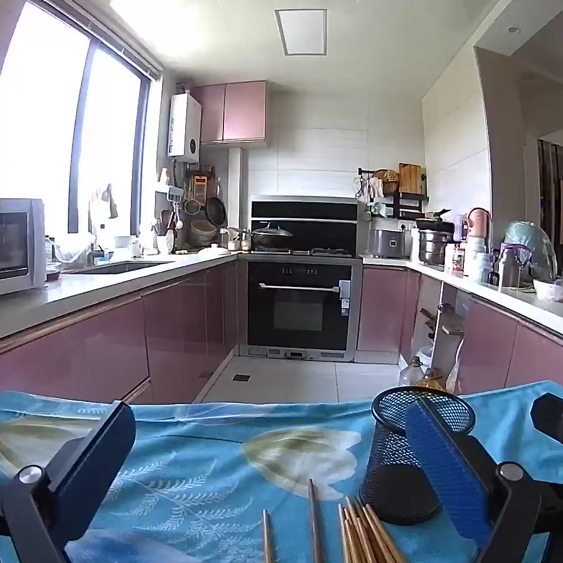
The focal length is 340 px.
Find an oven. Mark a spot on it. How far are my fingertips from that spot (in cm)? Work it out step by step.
Where the fingertips would meet: pixel (269, 395), depth ≈ 13.1 cm
Oven: pixel (300, 303), depth ≈ 242.8 cm
Forward = object depth − fingertip depth = 242.8 − 13.1 = 229.7 cm
Right of the fingertips ≈ 22.2 cm
Down from the fingertips ≈ -6.3 cm
Distance = √(forward² + right² + down²) = √(229.7² + 22.2² + (-6.3)²) = 230.9 cm
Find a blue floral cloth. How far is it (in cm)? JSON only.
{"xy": [170, 555], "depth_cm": 19.3}
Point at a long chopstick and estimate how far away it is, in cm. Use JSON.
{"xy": [313, 503], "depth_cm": 25.8}
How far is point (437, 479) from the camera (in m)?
0.08
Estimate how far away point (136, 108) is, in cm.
202.3
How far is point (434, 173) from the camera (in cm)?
236.0
